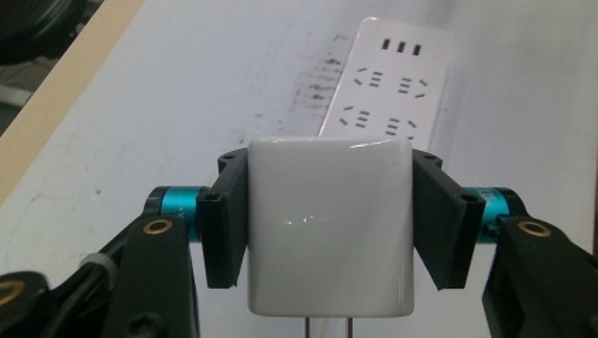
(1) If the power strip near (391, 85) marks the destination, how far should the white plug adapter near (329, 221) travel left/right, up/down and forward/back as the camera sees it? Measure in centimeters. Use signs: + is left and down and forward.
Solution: -7.1, -8.8, +17.4
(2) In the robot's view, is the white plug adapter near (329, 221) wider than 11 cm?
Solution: no
